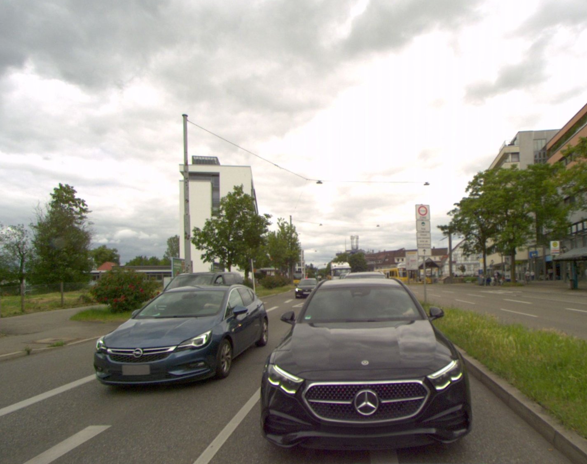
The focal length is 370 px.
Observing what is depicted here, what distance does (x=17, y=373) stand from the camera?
26.3 ft

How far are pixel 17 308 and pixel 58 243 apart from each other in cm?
3581

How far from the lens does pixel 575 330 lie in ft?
30.8

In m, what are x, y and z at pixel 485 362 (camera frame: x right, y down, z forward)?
(2.98, 1.99, 5.18)

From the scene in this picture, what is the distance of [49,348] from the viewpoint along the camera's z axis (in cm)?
1041

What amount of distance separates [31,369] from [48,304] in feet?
54.2

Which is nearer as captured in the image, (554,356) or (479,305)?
(554,356)

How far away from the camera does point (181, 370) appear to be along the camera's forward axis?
16.9ft

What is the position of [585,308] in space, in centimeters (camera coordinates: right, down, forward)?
(1405, 355, 1555)

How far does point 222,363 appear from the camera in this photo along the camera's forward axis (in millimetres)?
5858

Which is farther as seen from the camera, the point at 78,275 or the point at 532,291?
the point at 78,275

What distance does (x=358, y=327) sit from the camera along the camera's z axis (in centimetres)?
533

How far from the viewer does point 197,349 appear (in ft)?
17.7

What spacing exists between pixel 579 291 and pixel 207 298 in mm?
28938

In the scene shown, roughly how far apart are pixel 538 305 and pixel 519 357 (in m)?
14.8

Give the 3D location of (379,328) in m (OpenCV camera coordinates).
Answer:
(1.22, 1.35, 5.01)

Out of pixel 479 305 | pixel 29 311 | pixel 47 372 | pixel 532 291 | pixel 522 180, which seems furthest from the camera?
pixel 522 180

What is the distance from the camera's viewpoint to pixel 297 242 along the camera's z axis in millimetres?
56884

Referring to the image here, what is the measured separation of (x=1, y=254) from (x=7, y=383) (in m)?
52.9

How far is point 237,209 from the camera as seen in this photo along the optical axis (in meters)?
29.0

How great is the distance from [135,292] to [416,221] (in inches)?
466

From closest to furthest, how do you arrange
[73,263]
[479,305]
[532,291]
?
[479,305] → [532,291] → [73,263]

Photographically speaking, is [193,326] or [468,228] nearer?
[193,326]
